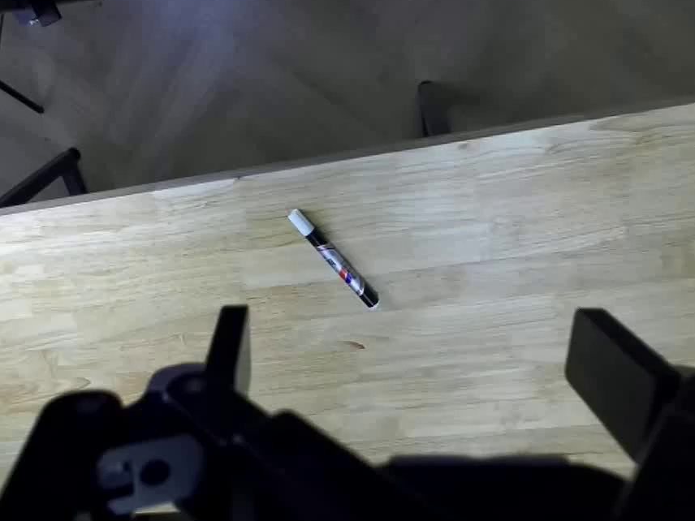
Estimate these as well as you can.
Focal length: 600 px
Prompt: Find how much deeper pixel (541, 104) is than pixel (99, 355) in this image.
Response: Approximately 52 cm.

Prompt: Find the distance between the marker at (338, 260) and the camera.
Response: Approximately 65 cm.

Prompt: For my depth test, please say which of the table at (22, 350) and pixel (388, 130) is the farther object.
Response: Pixel (388, 130).

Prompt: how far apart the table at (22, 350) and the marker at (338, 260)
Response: Approximately 45 cm.

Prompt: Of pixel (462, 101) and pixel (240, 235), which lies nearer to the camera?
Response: Pixel (240, 235).

